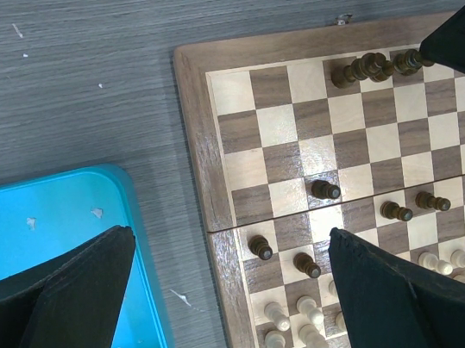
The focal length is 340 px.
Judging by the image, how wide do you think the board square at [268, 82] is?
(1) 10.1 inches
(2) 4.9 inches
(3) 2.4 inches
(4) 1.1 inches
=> 4
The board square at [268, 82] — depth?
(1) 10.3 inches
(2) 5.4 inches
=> 1
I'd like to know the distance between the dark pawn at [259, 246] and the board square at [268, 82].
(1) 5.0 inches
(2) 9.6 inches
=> 1
